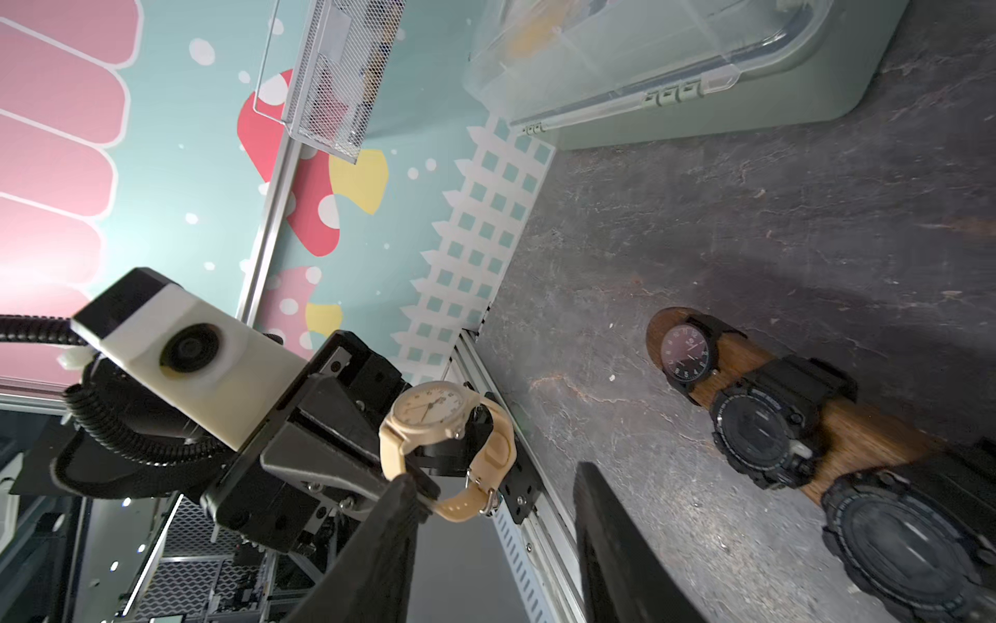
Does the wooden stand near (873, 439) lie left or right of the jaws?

To reach the wooden stand near (873, 439), the hand has to go right.

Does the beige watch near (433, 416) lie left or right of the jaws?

To reach the beige watch near (433, 416), the hand has to go left.

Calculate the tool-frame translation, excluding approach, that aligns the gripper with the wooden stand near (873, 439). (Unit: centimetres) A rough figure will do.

To center the wooden stand near (873, 439) on the tool axis, the gripper moves 18 cm to the right and 4 cm down.

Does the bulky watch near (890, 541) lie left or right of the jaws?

To reach the bulky watch near (890, 541), the hand has to go right.

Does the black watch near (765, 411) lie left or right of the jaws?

To reach the black watch near (765, 411), the hand has to go right.

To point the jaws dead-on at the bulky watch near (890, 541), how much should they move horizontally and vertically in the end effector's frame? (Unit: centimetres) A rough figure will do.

In the gripper's own frame, pointing the fingers straight at the bulky watch near (890, 541) calls for a shift of 17 cm to the right and 7 cm down.

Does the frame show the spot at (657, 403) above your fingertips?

Yes.

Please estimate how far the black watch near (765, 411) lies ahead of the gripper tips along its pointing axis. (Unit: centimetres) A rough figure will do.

The fingertips would draw level with the black watch near (765, 411) after a forward move of 8 cm.

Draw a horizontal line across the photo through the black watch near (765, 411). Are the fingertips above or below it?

In the photo, the fingertips are below the black watch near (765, 411).

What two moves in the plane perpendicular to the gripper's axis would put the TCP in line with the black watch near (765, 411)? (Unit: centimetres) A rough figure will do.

To line the gripper up with the black watch near (765, 411) in its own frame, it should move 15 cm to the right and 5 cm down.

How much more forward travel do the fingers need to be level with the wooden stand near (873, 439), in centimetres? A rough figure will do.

Along the gripper's pointing direction, the wooden stand near (873, 439) lies ahead of the fingertips by 6 cm.

